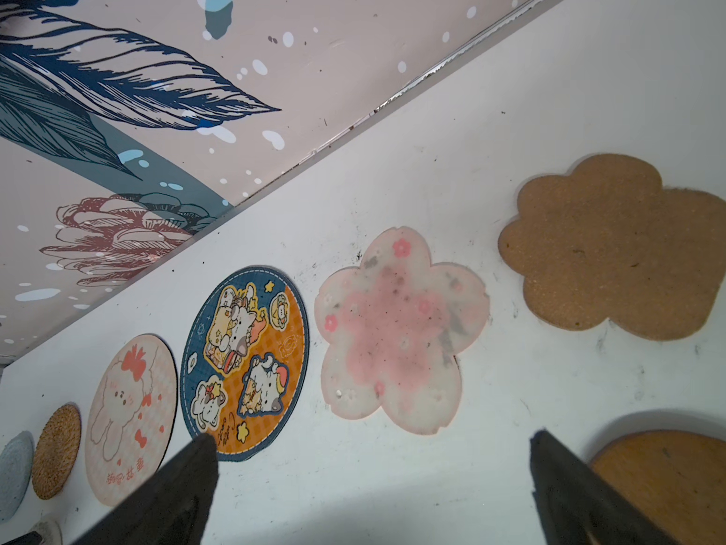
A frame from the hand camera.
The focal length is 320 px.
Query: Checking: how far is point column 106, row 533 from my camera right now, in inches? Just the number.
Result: 2.5
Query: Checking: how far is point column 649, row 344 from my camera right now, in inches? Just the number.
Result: 7.2
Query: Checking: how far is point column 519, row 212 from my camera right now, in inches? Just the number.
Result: 9.2
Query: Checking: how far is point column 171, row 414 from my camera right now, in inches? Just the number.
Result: 14.2
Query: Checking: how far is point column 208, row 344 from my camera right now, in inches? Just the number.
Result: 14.3
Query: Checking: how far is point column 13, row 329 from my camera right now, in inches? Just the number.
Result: 23.1
